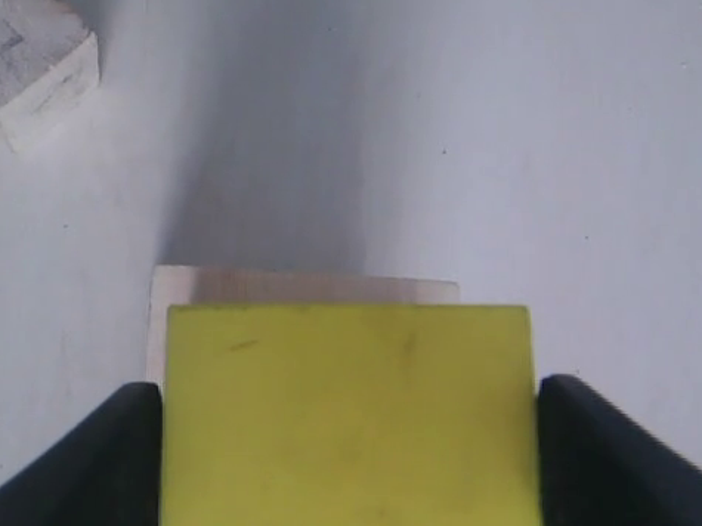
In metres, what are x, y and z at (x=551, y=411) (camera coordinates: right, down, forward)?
(0.029, 0.022, 0.109)

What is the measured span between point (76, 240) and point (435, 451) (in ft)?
0.58

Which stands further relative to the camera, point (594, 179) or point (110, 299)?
point (594, 179)

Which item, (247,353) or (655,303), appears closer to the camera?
(247,353)

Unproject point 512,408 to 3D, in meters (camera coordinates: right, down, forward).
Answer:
(0.025, 0.022, 0.114)

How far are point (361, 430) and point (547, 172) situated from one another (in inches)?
8.70

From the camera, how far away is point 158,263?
0.840ft

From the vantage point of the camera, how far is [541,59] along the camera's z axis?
1.041ft

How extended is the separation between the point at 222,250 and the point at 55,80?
0.259ft

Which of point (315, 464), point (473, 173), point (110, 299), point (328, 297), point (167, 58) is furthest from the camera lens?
point (473, 173)

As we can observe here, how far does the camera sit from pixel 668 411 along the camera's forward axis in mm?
303

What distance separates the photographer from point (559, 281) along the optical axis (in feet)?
0.98

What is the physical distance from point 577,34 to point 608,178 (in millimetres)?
67

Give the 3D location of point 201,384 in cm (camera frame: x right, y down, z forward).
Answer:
(-2.3, 1.8, 11.1)

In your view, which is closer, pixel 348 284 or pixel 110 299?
pixel 348 284

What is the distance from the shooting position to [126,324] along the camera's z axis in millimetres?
249

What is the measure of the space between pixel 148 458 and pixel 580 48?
0.928 feet

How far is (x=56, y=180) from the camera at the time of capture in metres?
0.25

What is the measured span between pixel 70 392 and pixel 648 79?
0.28m

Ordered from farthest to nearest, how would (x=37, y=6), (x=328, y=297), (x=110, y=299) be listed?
(x=110, y=299) → (x=37, y=6) → (x=328, y=297)

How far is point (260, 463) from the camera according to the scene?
11.0 centimetres

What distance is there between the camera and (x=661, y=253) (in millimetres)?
316

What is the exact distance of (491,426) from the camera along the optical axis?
0.373 feet
